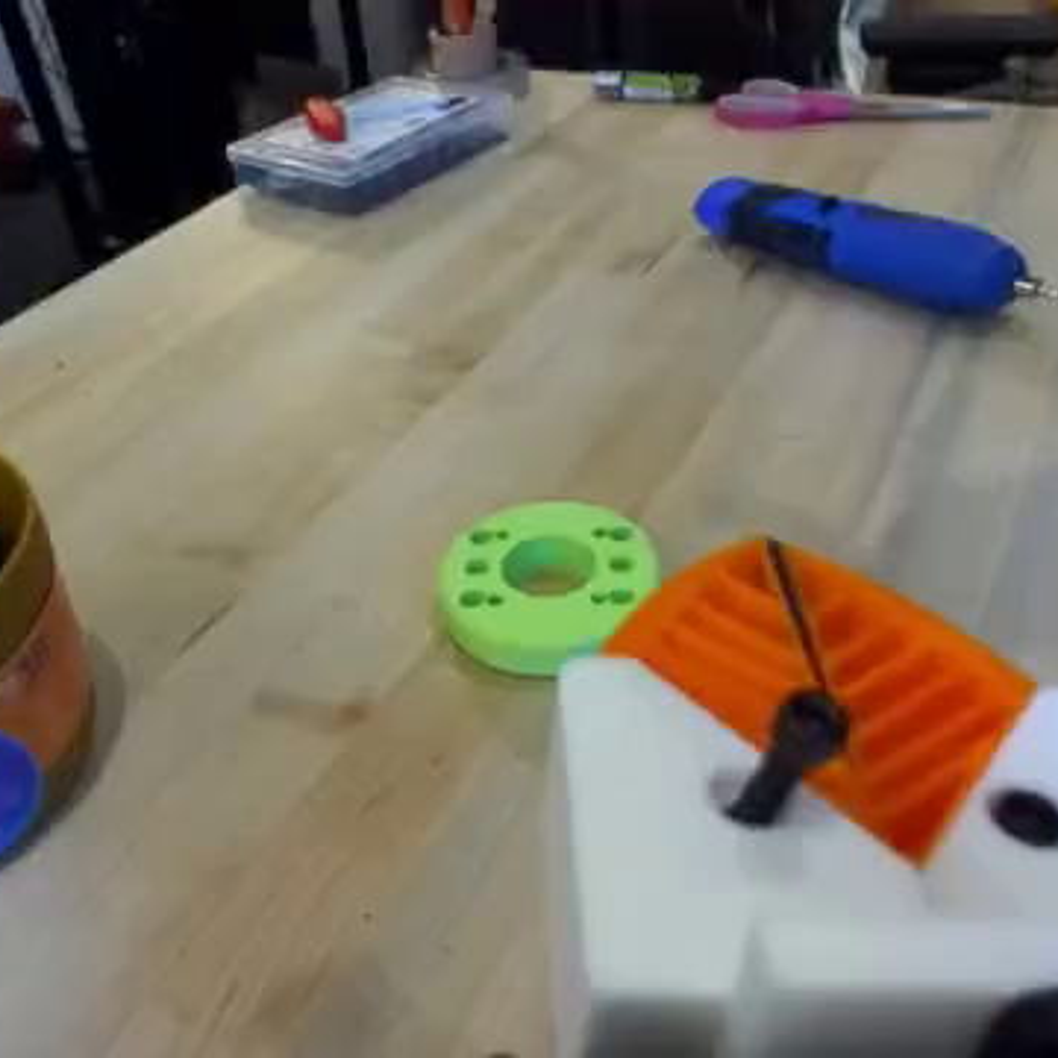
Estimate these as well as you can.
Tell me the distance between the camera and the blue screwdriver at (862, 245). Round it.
around 60 centimetres
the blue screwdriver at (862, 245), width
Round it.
around 4 centimetres
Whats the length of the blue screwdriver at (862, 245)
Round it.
around 21 centimetres
